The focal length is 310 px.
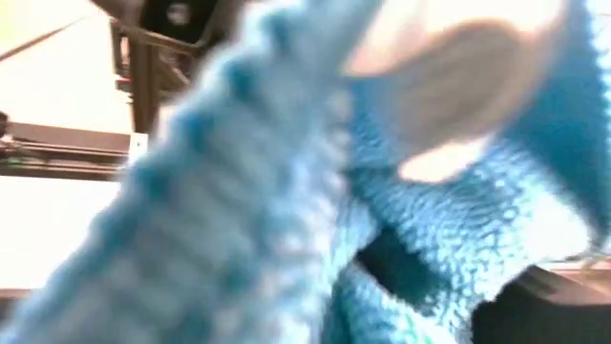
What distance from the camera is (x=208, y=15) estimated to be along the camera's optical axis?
14.5 cm

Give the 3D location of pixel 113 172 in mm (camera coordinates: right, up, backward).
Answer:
(-349, 2, -551)

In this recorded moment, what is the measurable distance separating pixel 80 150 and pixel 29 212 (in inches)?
5.95

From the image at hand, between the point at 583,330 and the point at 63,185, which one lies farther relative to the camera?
the point at 63,185

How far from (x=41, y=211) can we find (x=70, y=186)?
0.198 feet

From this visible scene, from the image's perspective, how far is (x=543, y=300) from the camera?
0.057 meters

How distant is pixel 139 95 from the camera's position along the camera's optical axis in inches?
18.44

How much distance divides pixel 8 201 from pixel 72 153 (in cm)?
12.6

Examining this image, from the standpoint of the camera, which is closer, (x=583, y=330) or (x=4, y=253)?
(x=583, y=330)

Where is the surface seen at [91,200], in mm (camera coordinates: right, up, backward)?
(-355, -43, -503)

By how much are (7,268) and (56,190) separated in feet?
0.495

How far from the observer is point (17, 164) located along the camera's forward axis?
514mm

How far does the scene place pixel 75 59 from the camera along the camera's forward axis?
2.390m

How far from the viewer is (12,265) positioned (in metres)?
0.393

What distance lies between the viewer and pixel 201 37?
0.149 metres

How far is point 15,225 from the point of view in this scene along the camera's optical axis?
436 millimetres
